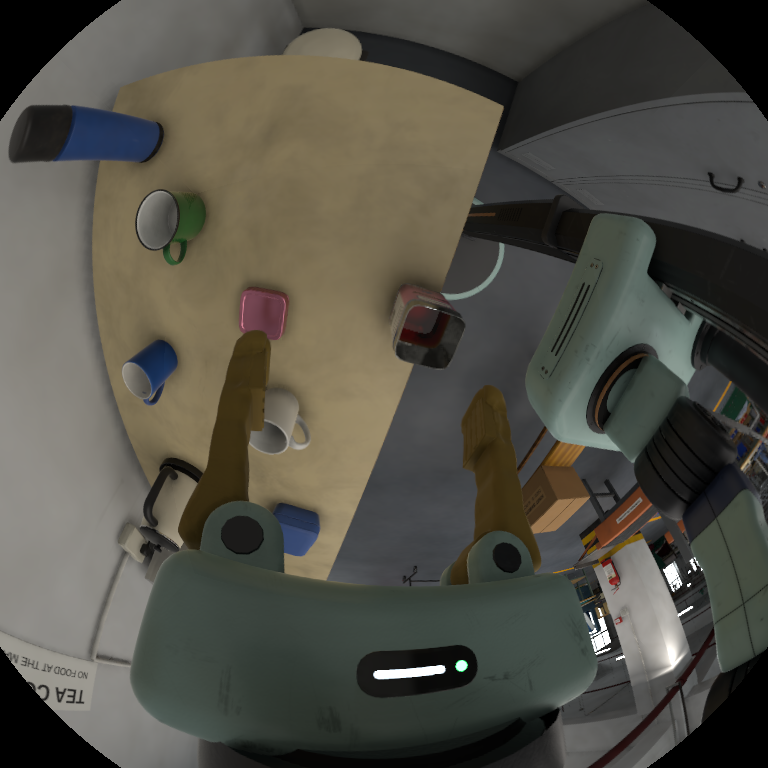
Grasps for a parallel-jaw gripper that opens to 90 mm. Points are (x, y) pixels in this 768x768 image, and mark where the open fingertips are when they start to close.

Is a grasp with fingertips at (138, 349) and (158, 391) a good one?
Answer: Yes

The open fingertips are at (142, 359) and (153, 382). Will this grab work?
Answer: No

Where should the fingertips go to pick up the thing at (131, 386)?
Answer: [[132, 352], [159, 390]]

